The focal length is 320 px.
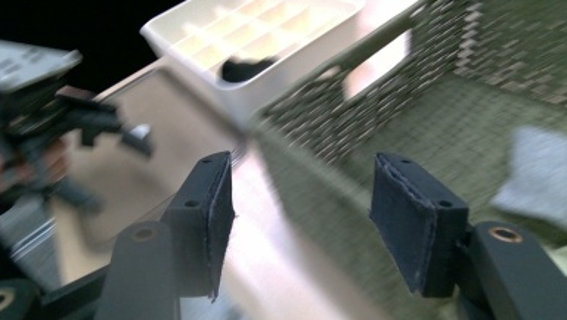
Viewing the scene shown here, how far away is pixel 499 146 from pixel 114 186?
40.3 centimetres

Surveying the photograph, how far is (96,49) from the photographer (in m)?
1.00

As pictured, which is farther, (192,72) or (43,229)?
(43,229)

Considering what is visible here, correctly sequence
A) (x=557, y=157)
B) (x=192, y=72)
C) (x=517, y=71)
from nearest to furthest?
(x=557, y=157), (x=517, y=71), (x=192, y=72)

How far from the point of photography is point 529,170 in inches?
9.60

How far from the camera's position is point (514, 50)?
0.997 feet

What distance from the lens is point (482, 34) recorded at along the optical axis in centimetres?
31.7

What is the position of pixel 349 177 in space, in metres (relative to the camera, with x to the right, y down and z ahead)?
(0.060, 0.016, 0.299)

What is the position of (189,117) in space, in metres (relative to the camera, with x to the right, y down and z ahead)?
(-0.127, -0.058, 0.429)

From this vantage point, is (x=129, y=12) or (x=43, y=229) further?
(x=43, y=229)

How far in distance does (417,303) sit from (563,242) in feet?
0.44

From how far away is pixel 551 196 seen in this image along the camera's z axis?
0.22 meters

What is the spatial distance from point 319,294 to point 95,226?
0.25 metres

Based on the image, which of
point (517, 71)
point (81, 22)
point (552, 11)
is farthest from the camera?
point (81, 22)

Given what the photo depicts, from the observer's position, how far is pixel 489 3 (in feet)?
0.97

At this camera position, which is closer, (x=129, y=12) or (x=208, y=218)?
(x=208, y=218)

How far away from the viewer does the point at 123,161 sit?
0.40 m

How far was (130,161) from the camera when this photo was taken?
39.7cm

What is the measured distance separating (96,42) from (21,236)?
87.7 centimetres

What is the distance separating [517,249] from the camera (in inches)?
2.48

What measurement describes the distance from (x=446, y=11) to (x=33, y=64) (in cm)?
36.0

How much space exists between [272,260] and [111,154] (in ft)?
0.92

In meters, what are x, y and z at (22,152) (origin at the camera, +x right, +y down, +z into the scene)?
(-0.223, -0.006, 0.265)
